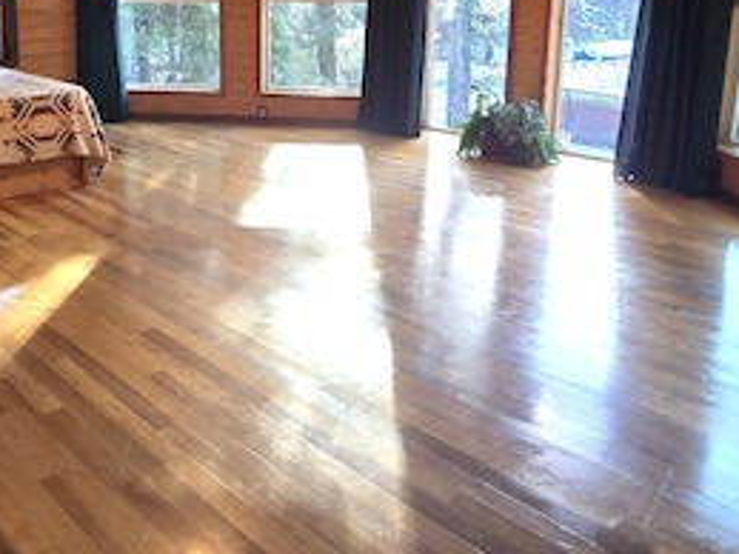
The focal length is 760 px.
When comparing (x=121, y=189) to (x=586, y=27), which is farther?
(x=586, y=27)

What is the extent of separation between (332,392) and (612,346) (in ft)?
3.73

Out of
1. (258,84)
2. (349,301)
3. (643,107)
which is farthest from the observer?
(258,84)

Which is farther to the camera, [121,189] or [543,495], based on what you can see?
[121,189]

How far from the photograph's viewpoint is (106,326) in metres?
3.03

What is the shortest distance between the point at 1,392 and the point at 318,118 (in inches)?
189

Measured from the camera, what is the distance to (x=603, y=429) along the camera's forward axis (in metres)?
2.64

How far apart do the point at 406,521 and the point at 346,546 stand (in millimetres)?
187

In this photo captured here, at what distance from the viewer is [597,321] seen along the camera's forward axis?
3374 mm

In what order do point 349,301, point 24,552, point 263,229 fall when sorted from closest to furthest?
point 24,552 < point 349,301 < point 263,229

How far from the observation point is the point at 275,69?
6830mm

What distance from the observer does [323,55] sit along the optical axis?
674 centimetres

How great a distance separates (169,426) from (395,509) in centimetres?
74

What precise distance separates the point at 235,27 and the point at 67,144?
2.59m

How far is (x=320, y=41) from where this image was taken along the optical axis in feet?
21.9

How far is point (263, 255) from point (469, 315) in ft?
3.56

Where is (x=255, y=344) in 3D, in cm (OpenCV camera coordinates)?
(-45, 23, 299)

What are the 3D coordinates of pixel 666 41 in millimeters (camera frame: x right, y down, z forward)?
(1856, -1530, 4937)

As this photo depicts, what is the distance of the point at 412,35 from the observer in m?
6.22

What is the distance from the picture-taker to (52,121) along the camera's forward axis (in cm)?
450

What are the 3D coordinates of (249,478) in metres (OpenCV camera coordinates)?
(-0.36, 0.54, 2.28)

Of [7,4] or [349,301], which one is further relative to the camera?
[7,4]

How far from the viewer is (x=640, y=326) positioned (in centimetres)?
335
